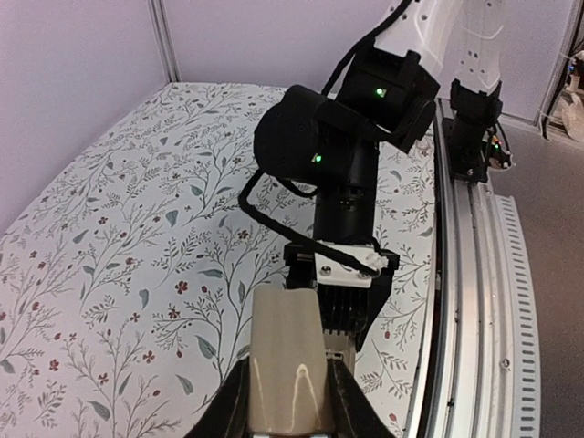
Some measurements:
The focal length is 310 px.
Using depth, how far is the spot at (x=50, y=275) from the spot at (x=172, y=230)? 20.7 cm
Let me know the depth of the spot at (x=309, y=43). 66.3 cm
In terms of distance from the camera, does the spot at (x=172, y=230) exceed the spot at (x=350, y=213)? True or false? true
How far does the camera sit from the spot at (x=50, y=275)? 36.1 cm
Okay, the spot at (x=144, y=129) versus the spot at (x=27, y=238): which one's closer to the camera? the spot at (x=27, y=238)
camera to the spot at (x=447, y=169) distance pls 47.5 cm
